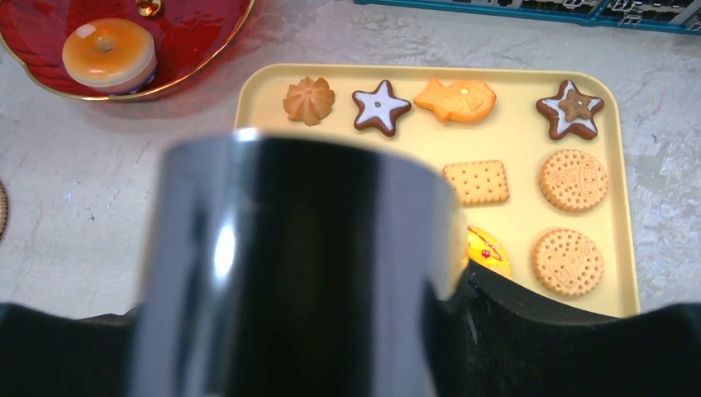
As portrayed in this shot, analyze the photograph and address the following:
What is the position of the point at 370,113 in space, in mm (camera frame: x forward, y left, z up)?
(293, -11, 74)

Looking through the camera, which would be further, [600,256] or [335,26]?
[335,26]

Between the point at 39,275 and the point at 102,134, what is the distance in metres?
0.127

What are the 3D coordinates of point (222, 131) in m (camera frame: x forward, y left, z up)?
(0.310, 0.117, 0.063)

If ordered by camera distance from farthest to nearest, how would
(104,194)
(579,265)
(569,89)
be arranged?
(104,194), (569,89), (579,265)

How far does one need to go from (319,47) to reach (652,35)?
0.290 metres

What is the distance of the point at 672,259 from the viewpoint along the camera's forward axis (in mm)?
263

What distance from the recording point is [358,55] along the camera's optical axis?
1.049ft

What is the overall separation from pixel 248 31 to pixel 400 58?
0.144m

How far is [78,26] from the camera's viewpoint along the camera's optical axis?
0.334 metres

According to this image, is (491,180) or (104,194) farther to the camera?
(104,194)

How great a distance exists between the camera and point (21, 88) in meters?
0.333

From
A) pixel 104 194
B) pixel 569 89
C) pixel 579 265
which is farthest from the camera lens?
pixel 104 194

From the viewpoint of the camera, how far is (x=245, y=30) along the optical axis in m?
0.333

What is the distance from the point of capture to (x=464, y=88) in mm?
287

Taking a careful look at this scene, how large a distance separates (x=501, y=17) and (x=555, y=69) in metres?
0.068

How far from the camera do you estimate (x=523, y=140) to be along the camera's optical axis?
11.35 inches

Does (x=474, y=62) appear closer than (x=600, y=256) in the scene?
No

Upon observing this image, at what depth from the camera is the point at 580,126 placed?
28.0 centimetres

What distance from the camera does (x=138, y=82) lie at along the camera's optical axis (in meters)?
0.300

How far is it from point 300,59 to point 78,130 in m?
0.210

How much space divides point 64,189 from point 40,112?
0.275 ft

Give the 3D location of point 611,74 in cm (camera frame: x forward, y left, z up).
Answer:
(30.1, -21.5, 11.0)
